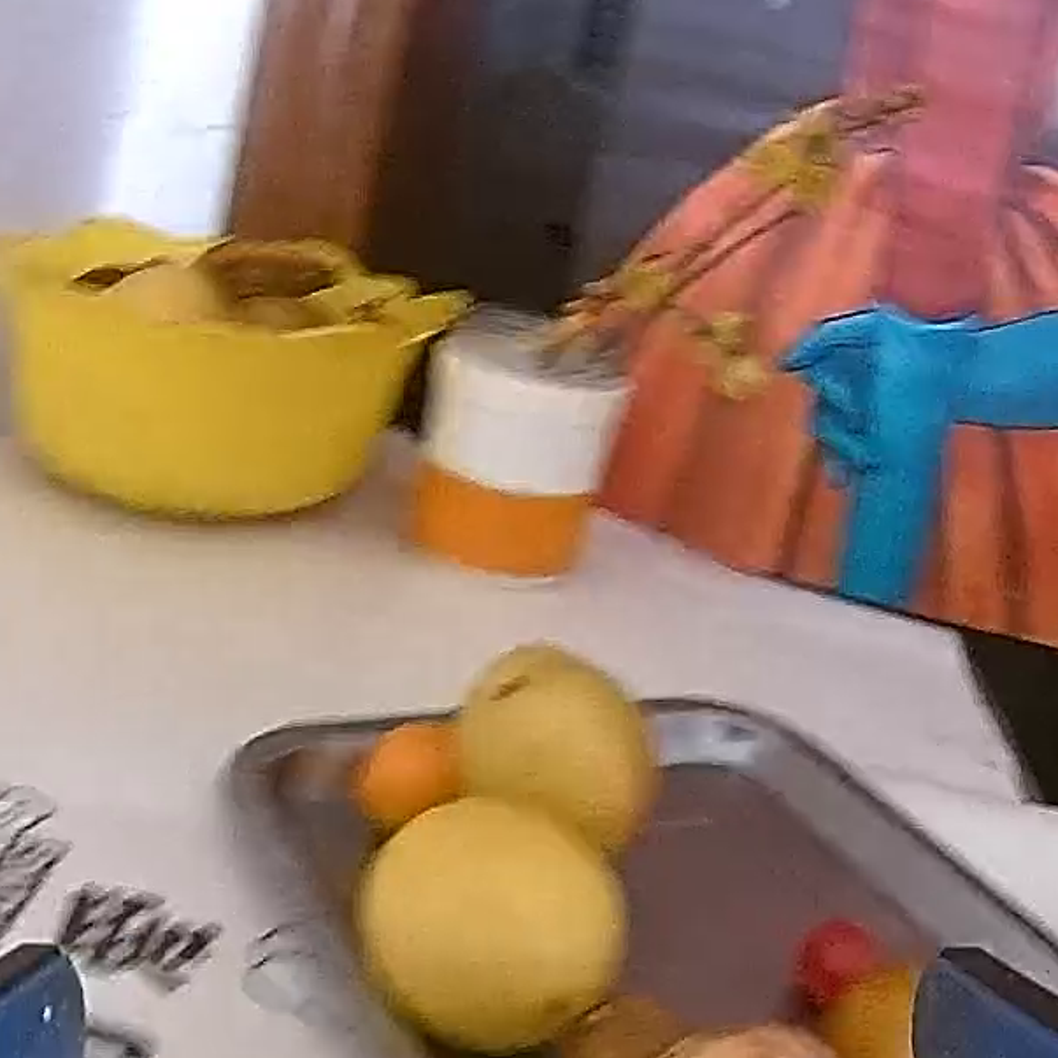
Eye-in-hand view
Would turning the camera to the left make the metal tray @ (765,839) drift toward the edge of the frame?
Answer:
yes
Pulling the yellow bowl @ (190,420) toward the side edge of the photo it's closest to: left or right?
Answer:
left
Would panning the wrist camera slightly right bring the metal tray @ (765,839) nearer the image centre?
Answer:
yes
